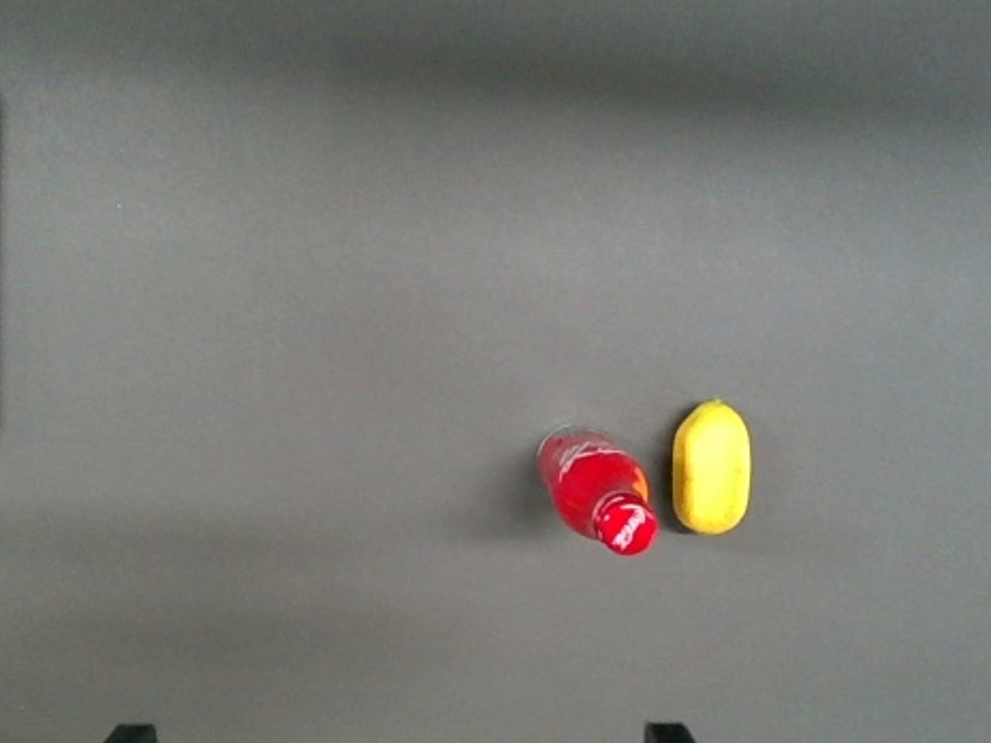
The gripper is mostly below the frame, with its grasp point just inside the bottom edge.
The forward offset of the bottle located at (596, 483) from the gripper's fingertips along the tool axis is 27.0 cm.
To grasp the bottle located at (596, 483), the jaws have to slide right.
